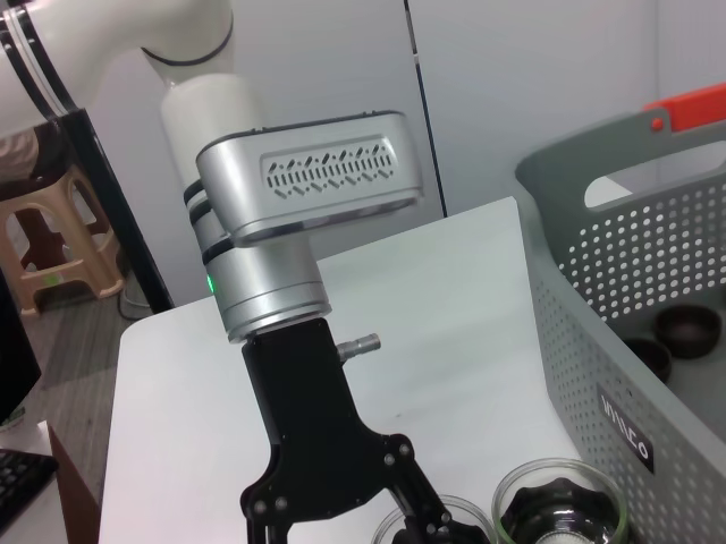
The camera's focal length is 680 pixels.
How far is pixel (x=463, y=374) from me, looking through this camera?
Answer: 579 millimetres
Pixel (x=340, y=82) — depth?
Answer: 823 millimetres
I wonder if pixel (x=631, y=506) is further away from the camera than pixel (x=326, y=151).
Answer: Yes
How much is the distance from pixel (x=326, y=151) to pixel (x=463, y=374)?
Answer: 314 millimetres
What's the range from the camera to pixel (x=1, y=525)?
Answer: 855 millimetres
